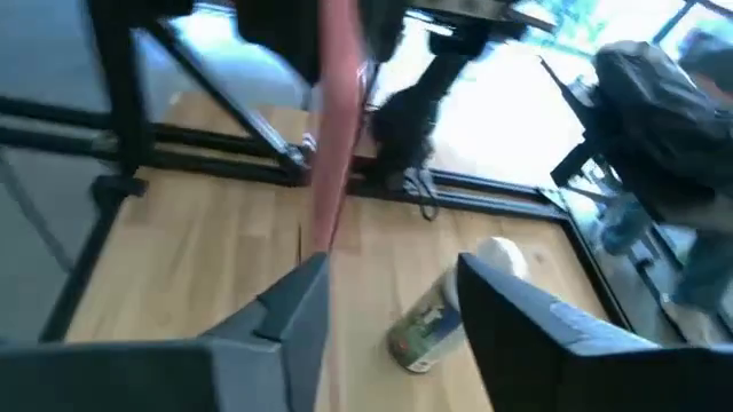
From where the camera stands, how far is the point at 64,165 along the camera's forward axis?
0.466m

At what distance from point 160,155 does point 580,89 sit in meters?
1.308

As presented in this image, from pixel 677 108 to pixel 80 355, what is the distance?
1351mm

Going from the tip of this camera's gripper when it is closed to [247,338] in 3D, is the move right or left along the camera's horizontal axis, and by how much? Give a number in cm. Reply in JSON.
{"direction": "left", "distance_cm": 3.0}

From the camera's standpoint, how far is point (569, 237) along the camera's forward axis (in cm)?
68.6

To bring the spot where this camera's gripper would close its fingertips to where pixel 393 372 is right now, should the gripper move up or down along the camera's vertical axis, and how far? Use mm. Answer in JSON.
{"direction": "down", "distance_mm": 175}

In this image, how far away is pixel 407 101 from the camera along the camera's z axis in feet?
1.565

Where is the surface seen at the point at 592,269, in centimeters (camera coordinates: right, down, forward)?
(38.9, 10.9, 63.5)

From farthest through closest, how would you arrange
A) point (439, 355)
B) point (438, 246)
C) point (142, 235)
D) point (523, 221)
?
point (523, 221) → point (438, 246) → point (142, 235) → point (439, 355)

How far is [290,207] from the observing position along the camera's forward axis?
0.534 metres

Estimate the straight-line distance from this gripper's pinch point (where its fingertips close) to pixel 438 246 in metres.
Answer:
0.478

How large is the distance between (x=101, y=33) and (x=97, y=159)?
192 millimetres

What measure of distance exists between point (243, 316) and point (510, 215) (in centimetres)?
66.7

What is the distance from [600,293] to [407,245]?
346mm

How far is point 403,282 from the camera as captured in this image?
1.685ft

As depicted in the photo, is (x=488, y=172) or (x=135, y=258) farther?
(x=488, y=172)

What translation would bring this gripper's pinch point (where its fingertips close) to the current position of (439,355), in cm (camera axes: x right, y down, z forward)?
(6.3, 13.6, 27.3)

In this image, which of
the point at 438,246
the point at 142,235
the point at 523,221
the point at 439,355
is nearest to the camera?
the point at 439,355

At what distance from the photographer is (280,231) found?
503 millimetres

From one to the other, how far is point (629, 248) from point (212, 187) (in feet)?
6.598

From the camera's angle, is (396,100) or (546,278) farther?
(546,278)

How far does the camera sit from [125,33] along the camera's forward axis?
352mm

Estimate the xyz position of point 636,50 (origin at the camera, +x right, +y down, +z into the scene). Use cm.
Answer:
(92.6, -53.8, 126.3)

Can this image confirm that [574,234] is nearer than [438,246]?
No

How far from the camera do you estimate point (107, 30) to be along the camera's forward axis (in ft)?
1.128

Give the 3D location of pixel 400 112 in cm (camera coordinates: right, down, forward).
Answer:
(4.2, -12.2, 48.1)

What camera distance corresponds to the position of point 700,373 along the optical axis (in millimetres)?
37
